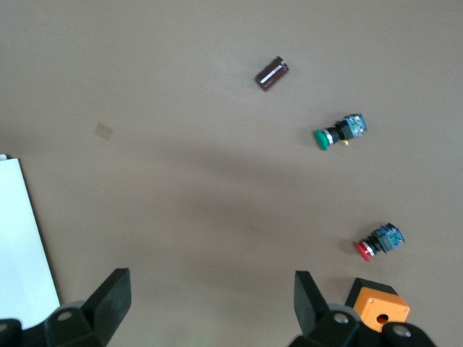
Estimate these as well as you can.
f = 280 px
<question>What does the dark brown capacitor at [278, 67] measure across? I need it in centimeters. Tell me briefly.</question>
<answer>About 2.8 cm across.</answer>
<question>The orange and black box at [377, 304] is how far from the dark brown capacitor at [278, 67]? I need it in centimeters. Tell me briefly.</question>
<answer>~45.0 cm</answer>
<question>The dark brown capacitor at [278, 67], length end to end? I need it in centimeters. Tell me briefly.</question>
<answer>close to 5.5 cm</answer>
